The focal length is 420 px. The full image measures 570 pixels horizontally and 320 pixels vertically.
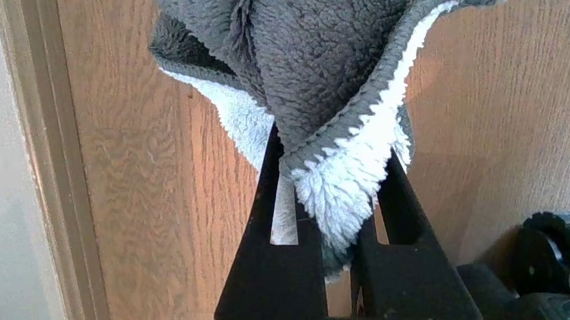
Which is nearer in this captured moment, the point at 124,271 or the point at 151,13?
the point at 151,13

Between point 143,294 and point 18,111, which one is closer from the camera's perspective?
point 18,111

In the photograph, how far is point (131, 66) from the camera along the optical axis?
1.510ft

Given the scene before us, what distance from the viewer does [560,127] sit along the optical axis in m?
0.489

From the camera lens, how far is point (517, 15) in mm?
429

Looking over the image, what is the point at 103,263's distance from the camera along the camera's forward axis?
1.962 ft

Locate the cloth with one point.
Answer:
(314, 29)

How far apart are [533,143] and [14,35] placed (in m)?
0.568

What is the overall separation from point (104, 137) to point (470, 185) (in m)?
0.455

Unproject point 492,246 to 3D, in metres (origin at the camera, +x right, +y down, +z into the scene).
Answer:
(0.281, 0.118, 0.575)

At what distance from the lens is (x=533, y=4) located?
1.386 feet

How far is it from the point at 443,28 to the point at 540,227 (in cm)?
27.9

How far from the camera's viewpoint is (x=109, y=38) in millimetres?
445

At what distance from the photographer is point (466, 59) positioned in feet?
1.485

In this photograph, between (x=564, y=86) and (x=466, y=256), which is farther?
(x=466, y=256)

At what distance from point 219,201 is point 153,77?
17.7 centimetres

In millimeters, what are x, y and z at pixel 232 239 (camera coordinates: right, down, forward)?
(-73, 108, 576)

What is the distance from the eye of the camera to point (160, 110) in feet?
1.594
